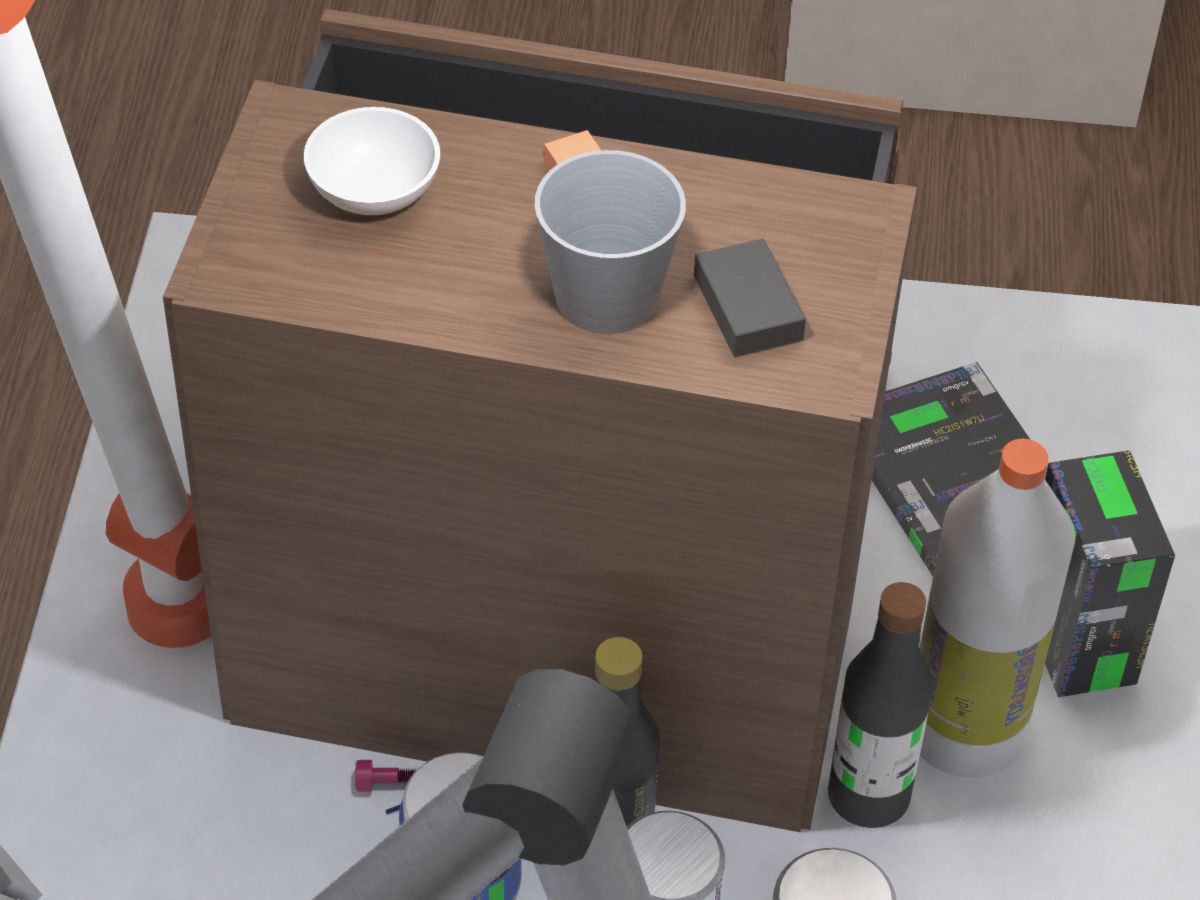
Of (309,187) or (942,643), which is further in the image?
(942,643)

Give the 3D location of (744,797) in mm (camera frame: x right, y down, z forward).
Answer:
(102, 245, 1963)

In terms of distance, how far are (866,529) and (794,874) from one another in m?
0.340

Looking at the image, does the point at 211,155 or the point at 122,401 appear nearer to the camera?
the point at 122,401

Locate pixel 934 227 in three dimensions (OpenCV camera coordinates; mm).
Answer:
(390, -259, 3248)

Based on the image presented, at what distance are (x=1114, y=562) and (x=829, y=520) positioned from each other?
321mm

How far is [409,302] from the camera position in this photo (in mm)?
1688

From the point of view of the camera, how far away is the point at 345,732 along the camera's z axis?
2.006 meters

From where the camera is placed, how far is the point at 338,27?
6.149ft

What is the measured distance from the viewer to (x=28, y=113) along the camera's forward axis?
62.92 inches

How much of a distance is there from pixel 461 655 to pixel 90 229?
0.400 meters

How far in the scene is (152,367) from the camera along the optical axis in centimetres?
224.9

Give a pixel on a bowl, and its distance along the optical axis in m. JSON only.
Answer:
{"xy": [372, 160], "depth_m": 1.760}

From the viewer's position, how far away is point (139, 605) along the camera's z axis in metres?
2.053

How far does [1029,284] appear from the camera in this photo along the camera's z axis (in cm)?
319.3

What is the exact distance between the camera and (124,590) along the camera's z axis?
2065 mm

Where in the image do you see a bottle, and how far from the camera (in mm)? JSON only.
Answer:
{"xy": [993, 613], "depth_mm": 1863}

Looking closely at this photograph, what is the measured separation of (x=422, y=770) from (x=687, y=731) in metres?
0.184

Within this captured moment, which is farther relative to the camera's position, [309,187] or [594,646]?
[594,646]
